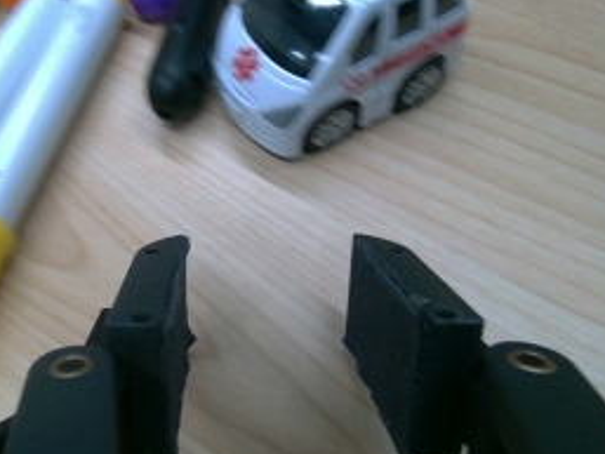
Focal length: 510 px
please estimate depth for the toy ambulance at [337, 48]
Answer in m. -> 0.115
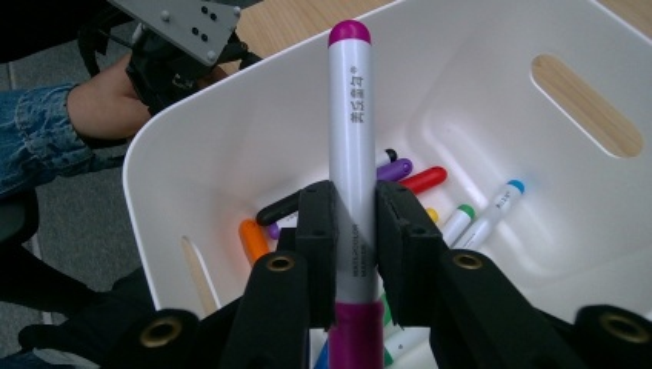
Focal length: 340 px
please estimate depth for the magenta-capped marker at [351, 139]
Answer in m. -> 0.100
